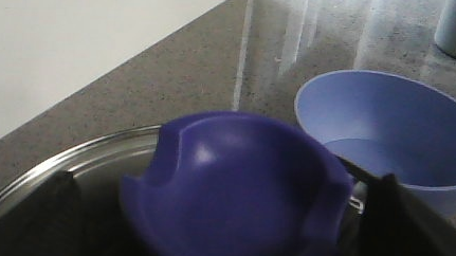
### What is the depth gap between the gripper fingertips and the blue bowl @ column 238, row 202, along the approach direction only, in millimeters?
Around 15 mm forward.

